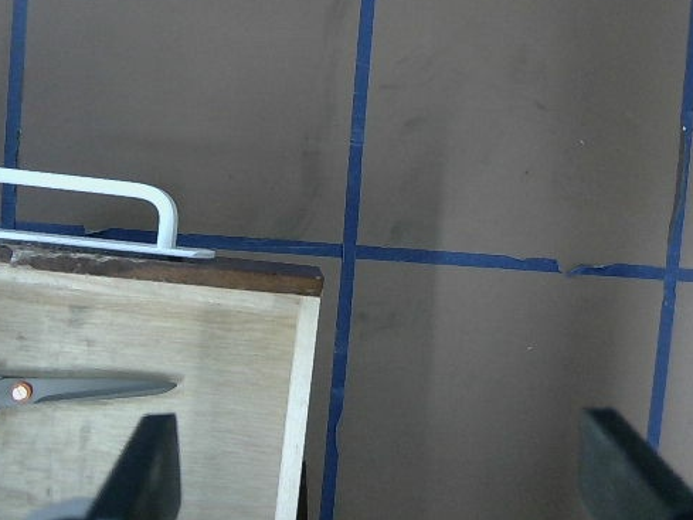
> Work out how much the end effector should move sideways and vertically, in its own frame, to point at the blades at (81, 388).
left: 5.7 inches, down: 2.8 inches
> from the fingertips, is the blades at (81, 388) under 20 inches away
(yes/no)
yes
